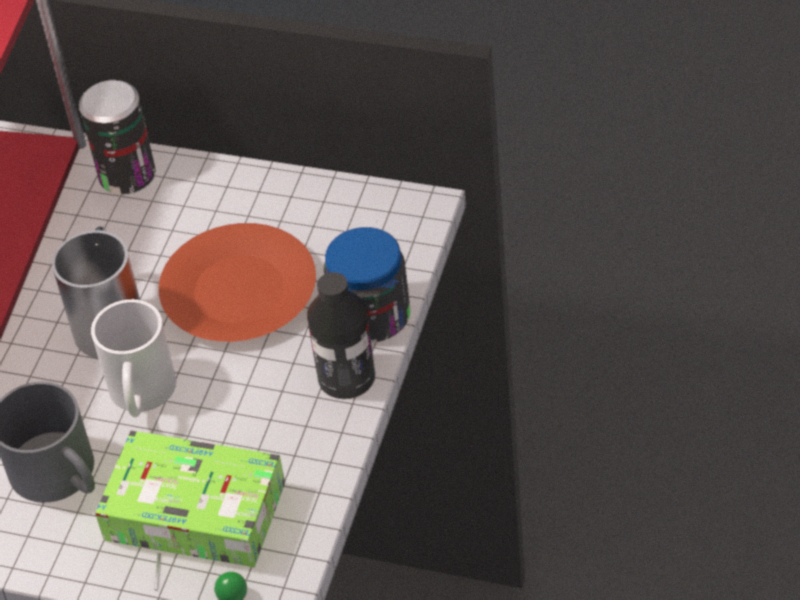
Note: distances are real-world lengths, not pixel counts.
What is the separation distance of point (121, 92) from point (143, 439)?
0.43 metres

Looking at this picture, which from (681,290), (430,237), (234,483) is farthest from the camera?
(681,290)

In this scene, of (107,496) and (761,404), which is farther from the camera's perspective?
(761,404)

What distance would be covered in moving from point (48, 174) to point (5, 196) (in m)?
0.06

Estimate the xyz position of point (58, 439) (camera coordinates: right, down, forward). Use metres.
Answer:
(-0.350, 0.143, 2.194)

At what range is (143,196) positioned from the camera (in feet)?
7.94

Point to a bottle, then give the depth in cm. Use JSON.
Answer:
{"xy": [340, 339], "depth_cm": 213.2}

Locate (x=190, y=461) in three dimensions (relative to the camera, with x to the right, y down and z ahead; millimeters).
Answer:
(-206, 159, 2108)

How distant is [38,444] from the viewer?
219.2cm

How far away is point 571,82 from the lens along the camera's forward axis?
150.75 inches

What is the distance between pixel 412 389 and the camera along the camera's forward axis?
111.92 inches

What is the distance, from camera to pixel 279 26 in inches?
94.88

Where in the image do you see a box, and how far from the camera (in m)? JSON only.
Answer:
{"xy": [191, 498], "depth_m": 2.078}

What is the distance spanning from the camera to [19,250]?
2362mm

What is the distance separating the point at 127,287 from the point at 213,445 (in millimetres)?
208

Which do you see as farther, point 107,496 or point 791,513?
point 791,513

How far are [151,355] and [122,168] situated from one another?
30.9 centimetres

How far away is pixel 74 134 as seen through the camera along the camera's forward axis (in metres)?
2.46

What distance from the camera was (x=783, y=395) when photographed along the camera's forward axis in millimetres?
3330
